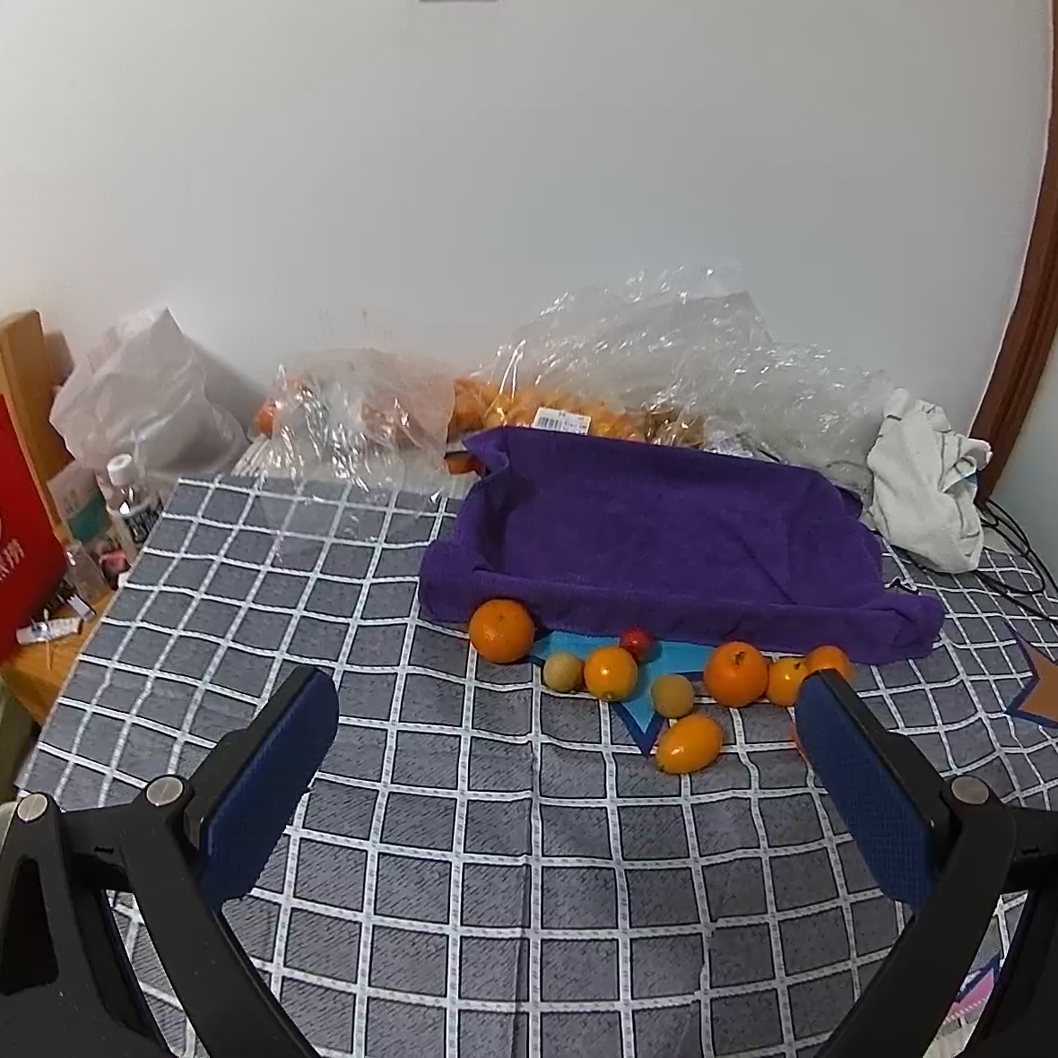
[request] Tell me if the large round orange at [498, 630] would slide into a 20 millimetres opening without touching the sides. Reply YES or NO.
[reply] NO
[request] How far do you reckon the large round orange at [498, 630] is from the grey checked cloth at [484, 873]? Use millimetres. Tell me briefly.
[reply] Approximately 150 millimetres.
[request] How far back from the lens is the purple towel at [609, 533]? Use millimetres. Tell me briefly.
[reply] The purple towel at [609, 533] sits about 455 millimetres away.
